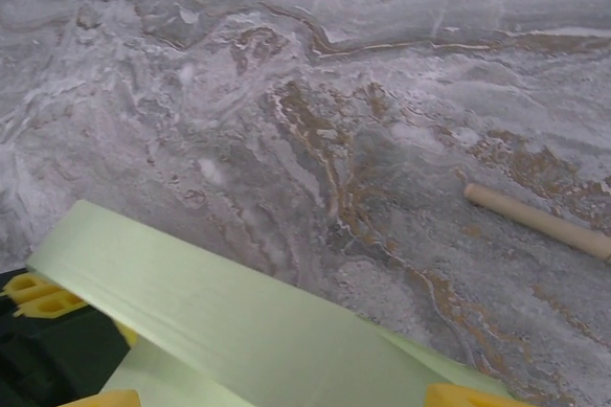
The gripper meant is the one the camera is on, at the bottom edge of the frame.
Tool tip moves 200 millimeters along its heading. Still short of the tan wooden stick at <580, 238> afterwards? True or false? -> False.
Lateral offset direction of the tan wooden stick at <580, 238> relative to the TCP: left or right? -> Right.
